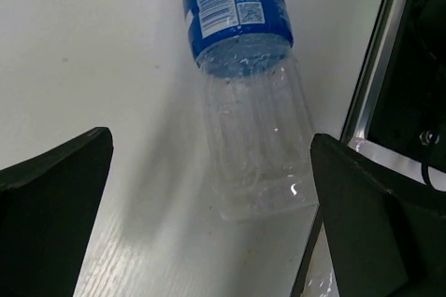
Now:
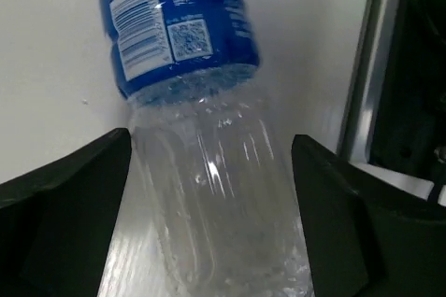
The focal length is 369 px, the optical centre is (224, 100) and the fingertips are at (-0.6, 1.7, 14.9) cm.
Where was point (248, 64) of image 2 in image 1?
[285, 39]
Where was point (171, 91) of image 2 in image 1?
[234, 47]
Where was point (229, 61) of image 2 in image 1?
[275, 31]
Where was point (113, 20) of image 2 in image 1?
[197, 0]
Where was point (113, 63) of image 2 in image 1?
[191, 31]
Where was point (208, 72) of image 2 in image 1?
[260, 36]
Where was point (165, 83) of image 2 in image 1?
[230, 40]
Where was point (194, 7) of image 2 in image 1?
out of view
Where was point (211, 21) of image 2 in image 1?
[265, 5]
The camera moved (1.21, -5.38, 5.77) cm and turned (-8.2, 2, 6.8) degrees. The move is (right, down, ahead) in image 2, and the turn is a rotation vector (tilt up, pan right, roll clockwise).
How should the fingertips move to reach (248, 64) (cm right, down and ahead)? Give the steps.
Match in image 1: (285, 39)
Lens distortion: small
Without the rotation = (285, 39) rotated by (8.2, -2, -6.8) degrees = (263, -23)
Parallax in y = -23 - 64 = -87 px
Pixels from centre = -23 - 100 = -123 px
Depth = (focal length · move down - pixels from centre · move ahead) / parallax = (369 · (-5.38) - (-123) · 5.77) / (-87) = (-1985.22 - (-709.71)) / (-87) = -1275.51 / (-87) = 14.7 cm
Right of the camera = (x - centre x) · depth / focal length = (248 - 224) · 14.7 / 369 = 1.0 cm
Down from the camera = (y - centre y) · depth / focal length = (64 - 100) · 14.7 / 369 = -1.4 cm
From the fingertips = (right, down, depth) - fingertips = (1.0, -1.4, 14.7) - (-0.6, 1.7, 14.9) = (1.6, -3.1, -0.2) cm
Is that point where the fingertips would close? no
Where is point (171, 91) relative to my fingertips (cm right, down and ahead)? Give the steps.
Match in image 1: (234, 47)
Lens distortion: small
Without the rotation = (234, 47) rotated by (8.2, -2, -6.8) degrees = (211, -8)
Parallax in y = -8 - 91 = -99 px
Pixels from centre = -8 - 100 = -108 px
Depth = (focal length · move down - pixels from centre · move ahead) / parallax = (369 · (-5.38) - (-108) · 5.77) / (-99) = (-1985.22 - (-623.16)) / (-99) = -1362.06 / (-99) = 13.8 cm
Right of the camera = (x - centre x) · depth / focal length = (171 - 224) · 13.8 / 369 = -2.0 cm
Down from the camera = (y - centre y) · depth / focal length = (91 - 100) · 13.8 / 369 = -0.3 cm
From the fingertips = (right, down, depth) - fingertips = (-2.0, -0.3, 13.8) - (-0.6, 1.7, 14.9) = (-1.4, -2.0, -1.1) cm
Is that point where the fingertips would close? no
